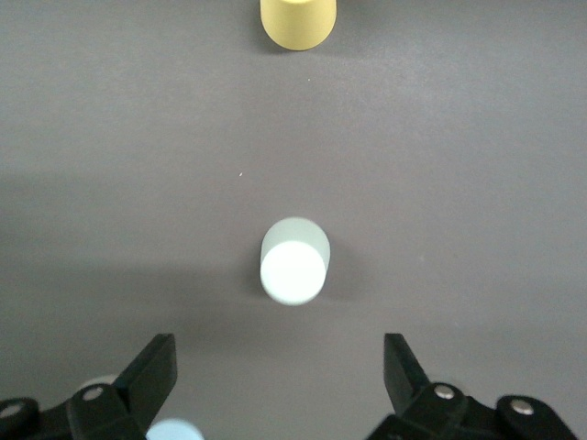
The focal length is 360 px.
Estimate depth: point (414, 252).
0.384 m
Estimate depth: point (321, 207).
0.380 m
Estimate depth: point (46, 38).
0.362 m
